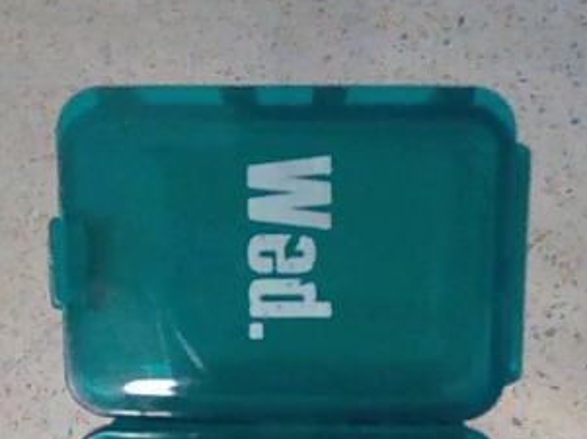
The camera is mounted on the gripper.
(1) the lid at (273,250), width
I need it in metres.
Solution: 0.029m.
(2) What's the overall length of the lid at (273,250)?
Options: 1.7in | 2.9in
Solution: 1.7in
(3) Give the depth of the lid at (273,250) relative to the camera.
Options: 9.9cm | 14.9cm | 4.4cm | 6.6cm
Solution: 6.6cm
